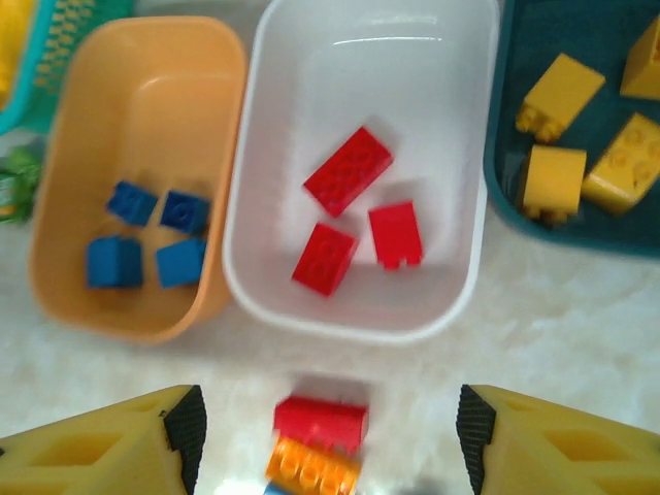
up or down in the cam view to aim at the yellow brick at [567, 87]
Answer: up
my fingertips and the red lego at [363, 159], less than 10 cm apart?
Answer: no
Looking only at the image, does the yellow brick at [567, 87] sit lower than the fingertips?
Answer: no
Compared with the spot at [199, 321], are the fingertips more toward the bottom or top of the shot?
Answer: bottom
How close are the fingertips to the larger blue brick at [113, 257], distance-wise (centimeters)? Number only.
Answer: 30.1
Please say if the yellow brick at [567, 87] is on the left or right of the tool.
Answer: right
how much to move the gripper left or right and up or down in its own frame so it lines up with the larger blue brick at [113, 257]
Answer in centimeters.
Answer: 17.8 left / 7.6 down
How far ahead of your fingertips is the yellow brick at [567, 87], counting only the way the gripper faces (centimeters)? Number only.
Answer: 20.6
